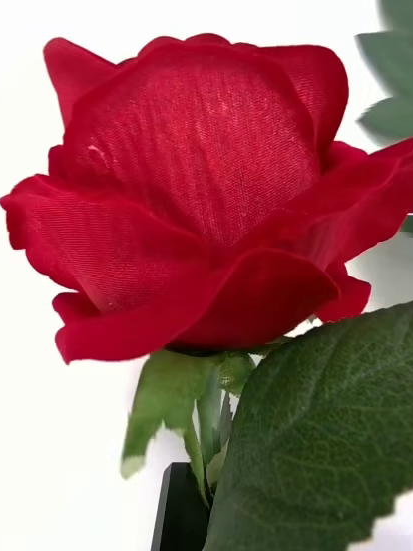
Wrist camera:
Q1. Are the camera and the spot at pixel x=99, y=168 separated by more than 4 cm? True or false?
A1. true

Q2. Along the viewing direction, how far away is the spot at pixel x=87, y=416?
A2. approximately 16.7 cm

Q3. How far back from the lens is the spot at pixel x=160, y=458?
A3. approximately 16.9 cm

